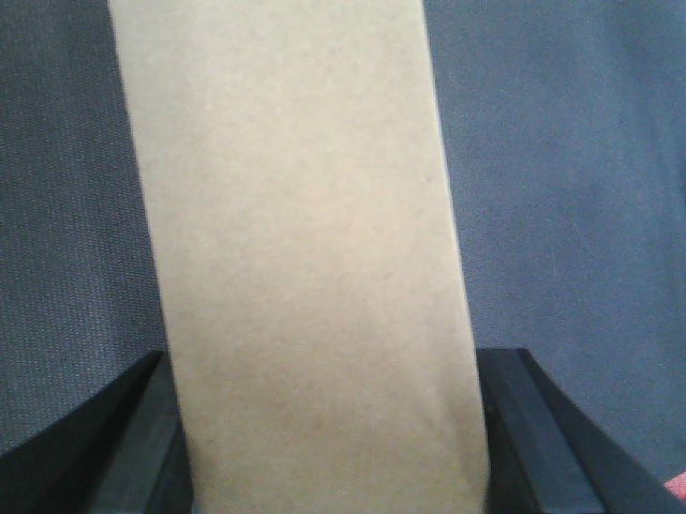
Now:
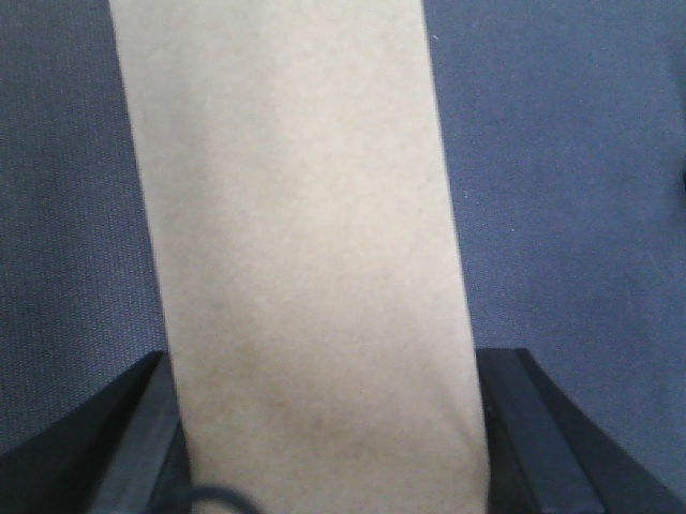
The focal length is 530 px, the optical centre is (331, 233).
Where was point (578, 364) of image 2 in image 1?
[501, 322]
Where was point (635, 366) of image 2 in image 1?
[553, 323]
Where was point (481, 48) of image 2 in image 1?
out of view
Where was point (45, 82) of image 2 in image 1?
out of view
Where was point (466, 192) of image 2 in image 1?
hidden
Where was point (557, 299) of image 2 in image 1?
[483, 258]
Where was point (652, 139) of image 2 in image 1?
[575, 102]
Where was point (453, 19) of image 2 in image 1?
out of view
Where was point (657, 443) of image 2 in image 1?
[573, 396]
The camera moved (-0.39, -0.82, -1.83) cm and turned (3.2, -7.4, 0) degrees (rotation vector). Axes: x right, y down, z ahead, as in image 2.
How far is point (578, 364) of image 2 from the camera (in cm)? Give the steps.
In image 1: (501, 322)
Lens distortion: small
Without the rotation = (501, 322) rotated by (-3.2, 7.4, 0) degrees = (583, 358)
Shift in y = 358 − 364 = -6 px, too small to triangulate
Depth by eye ≈ 37.1 cm
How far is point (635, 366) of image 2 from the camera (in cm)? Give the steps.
In image 1: (553, 323)
Lens distortion: small
Without the rotation = (553, 323) rotated by (-3.2, 7.4, 0) degrees = (642, 361)
Shift in x = 642 − 635 = 7 px, too small to triangulate
Depth by eye ≈ 38.7 cm
